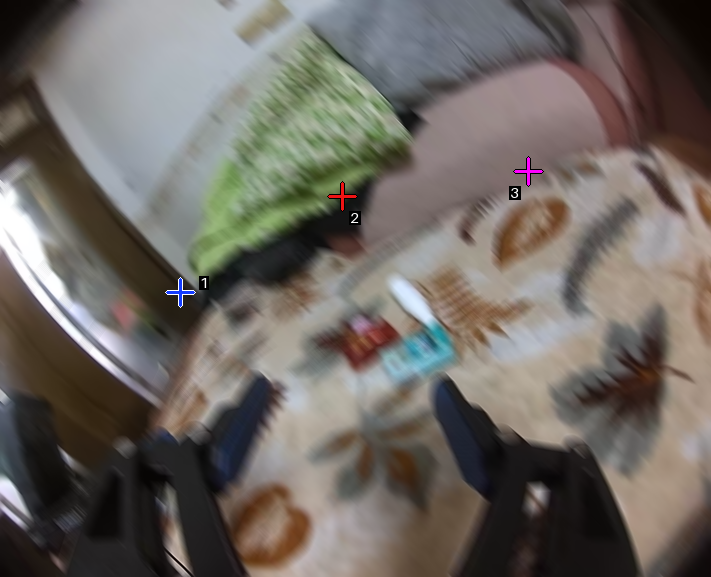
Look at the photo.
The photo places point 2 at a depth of five hundred forty millimetres.
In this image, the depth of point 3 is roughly three hundred ninety-one millimetres.
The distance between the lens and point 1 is one thousand one hundred forty-two millimetres.
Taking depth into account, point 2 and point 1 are one thousand twenty-one millimetres apart.
